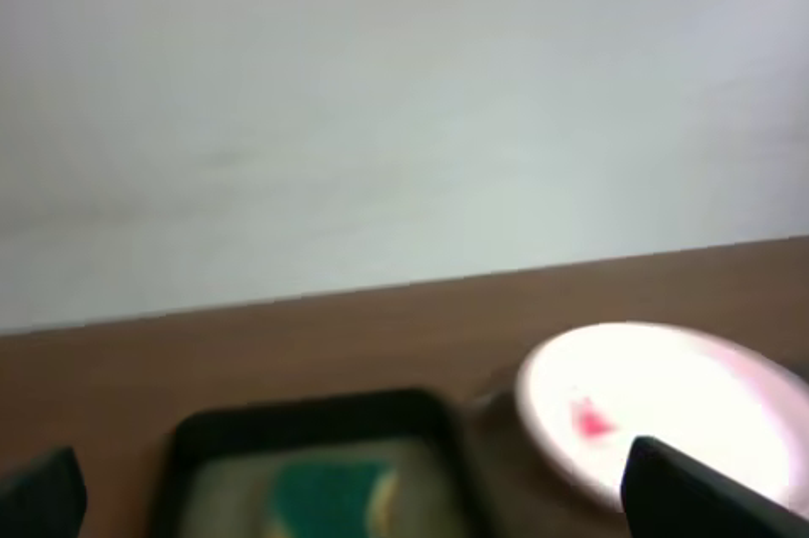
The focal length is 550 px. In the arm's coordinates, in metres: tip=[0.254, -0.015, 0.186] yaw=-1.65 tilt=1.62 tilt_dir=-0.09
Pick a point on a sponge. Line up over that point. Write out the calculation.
Sponge: pixel (330, 498)
Where the gripper would land: below the picture
Offset right in the picture ≈ -0.026 m
Offset up in the picture ≈ 0.162 m
Picture right, in the arm's axes = (cos(yaw), sin(yaw)) = (cos(-1.65), sin(-1.65)) = (-0.079, -0.997)
Picture up, in the arm's axes = (-sin(yaw), cos(yaw)) = (0.997, -0.079)
Move = offset right · picture right + offset up · picture up = -0.026 · (-0.079, -0.997) + 0.162 · (0.997, -0.079) = (0.164, 0.013) m
New position = tip + move = (0.254, -0.015) + (0.164, 0.013) = (0.418, -0.002) m
Length of the move = √(0.164² + 0.013²) = 0.165 m
Lined up before moving (within 0.02 m)? 0.165 ≥ 0.02, so no
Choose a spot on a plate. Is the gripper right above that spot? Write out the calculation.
Plate: pixel (623, 379)
Where the gripper would land: below the picture
Offset right in the picture ≈ 0.193 m
Offset up in the picture ≈ 0.281 m
Picture right, in the arm's axes = (cos(yaw), sin(yaw)) = (cos(-1.65), sin(-1.65)) = (-0.079, -0.997)
Picture up, in the arm's axes = (-sin(yaw), cos(yaw)) = (0.997, -0.079)
Move = offset right · picture right + offset up · picture up = 0.193 · (-0.079, -0.997) + 0.281 · (0.997, -0.079) = (0.265, -0.215) m
New position = tip + move = (0.254, -0.015) + (0.265, -0.215) = (0.519, -0.230) m
Length of the move = √(0.265² + (-0.215)²) = 0.341 m
Lined up (within 0.02 m)? 0.341 ≥ 0.02, so no
